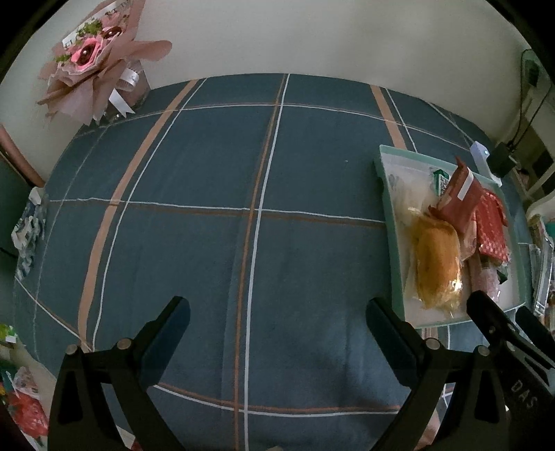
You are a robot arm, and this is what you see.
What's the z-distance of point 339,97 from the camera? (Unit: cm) 34.1 centimetres.
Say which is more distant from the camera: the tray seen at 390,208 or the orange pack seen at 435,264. The tray.
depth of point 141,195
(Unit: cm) 25.7 centimetres.
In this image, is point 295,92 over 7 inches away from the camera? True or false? True.
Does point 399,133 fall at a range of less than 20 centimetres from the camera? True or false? False.
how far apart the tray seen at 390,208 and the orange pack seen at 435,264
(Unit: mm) 82 millimetres.
